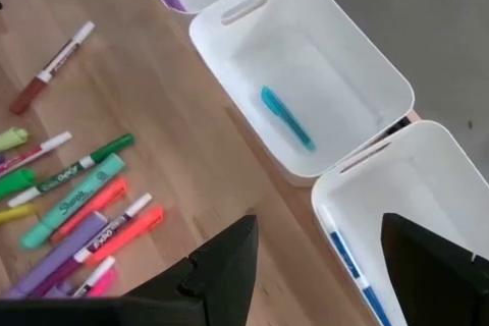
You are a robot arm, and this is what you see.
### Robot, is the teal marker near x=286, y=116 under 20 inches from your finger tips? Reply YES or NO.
YES

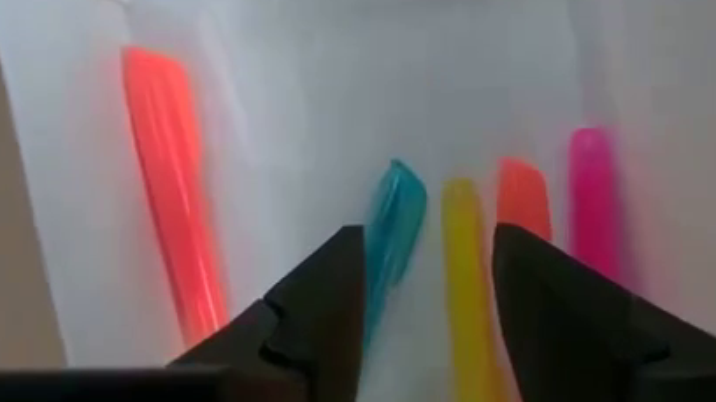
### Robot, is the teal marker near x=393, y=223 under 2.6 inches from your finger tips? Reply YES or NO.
YES

